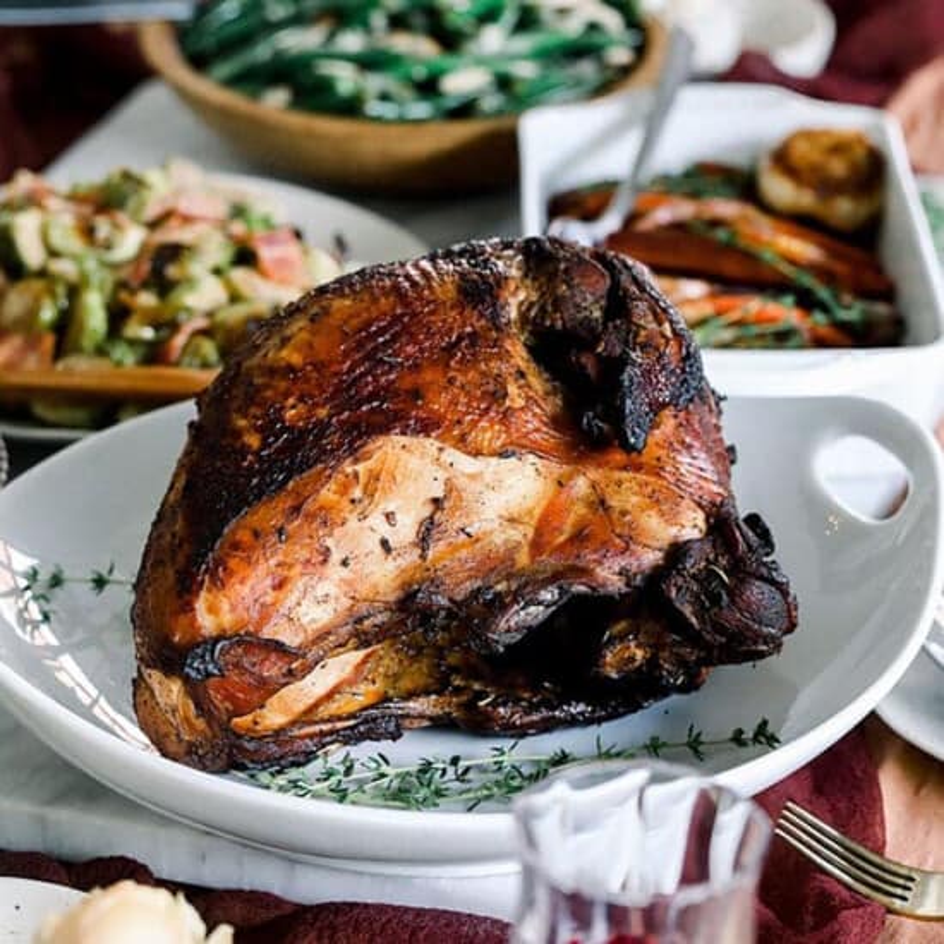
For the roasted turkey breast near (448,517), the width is 19 cm.
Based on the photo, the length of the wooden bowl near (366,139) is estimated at 25 cm.
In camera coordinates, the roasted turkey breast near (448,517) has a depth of 75 cm.
